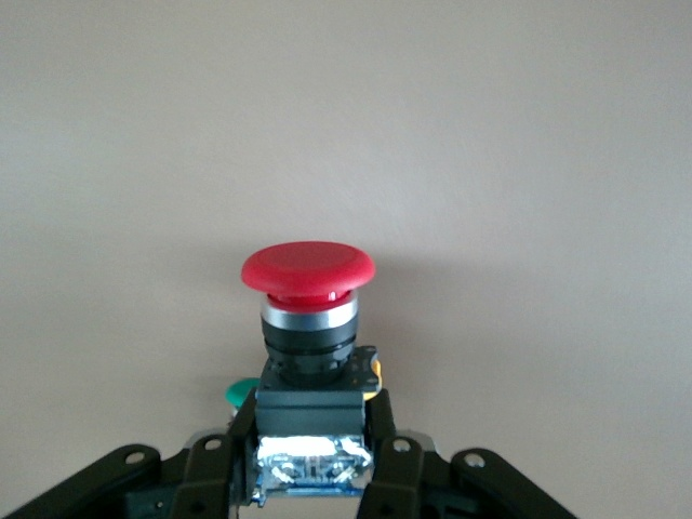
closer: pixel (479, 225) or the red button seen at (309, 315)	red button seen at (309, 315)
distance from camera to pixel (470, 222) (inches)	11
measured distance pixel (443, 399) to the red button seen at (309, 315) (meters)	0.22
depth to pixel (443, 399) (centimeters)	30
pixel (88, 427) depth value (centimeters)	32
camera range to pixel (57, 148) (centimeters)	30
